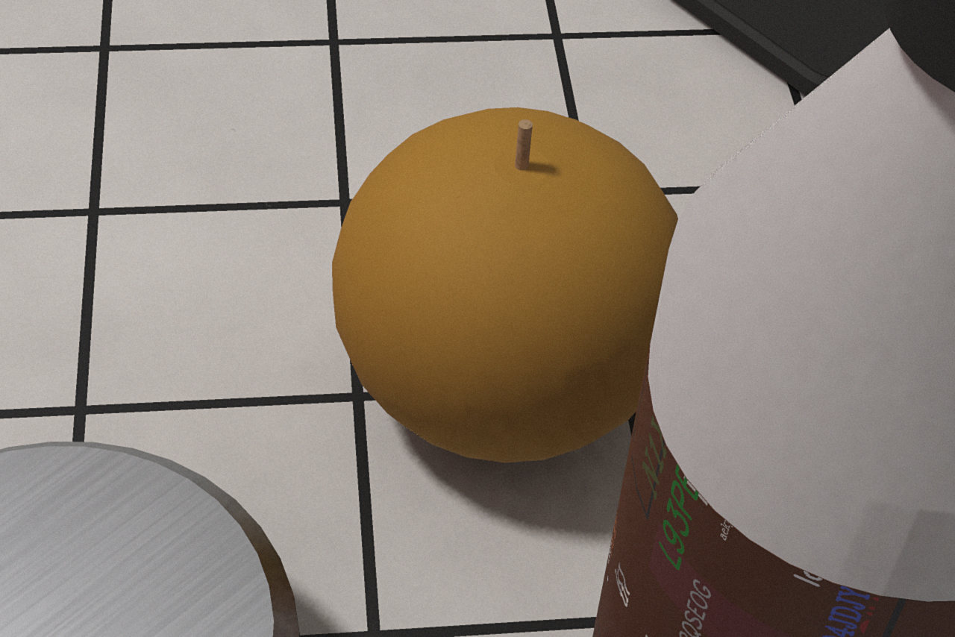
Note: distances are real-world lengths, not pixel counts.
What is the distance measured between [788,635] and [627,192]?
11.9 centimetres

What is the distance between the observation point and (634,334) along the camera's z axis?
30.7 centimetres

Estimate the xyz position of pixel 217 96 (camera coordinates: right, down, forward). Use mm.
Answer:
(-63, -54, 411)

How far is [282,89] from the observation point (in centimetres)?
41.4

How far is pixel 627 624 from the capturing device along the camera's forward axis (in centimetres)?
24.4

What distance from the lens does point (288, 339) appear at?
0.362 metres

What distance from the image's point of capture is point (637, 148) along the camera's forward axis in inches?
16.00

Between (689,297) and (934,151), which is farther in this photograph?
(689,297)

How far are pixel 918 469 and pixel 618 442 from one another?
166 mm

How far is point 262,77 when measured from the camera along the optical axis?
1.366ft

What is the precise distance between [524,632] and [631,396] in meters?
0.049

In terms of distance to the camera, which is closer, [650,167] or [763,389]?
[763,389]

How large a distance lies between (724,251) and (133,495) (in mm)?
136

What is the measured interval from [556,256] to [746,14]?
155 millimetres

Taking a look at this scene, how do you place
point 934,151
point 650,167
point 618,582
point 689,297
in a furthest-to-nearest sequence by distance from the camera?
1. point 650,167
2. point 618,582
3. point 689,297
4. point 934,151

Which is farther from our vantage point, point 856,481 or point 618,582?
point 618,582

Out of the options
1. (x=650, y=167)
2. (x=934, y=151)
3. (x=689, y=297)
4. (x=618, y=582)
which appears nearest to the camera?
(x=934, y=151)

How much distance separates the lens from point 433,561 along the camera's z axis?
0.327 meters

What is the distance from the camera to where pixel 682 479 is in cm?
21.0

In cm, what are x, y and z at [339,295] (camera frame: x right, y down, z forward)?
(-2.6, -0.4, 32.0)

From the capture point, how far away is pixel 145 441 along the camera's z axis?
34.3 centimetres

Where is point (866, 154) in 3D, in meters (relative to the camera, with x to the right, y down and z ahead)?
(0.041, -0.017, 0.179)
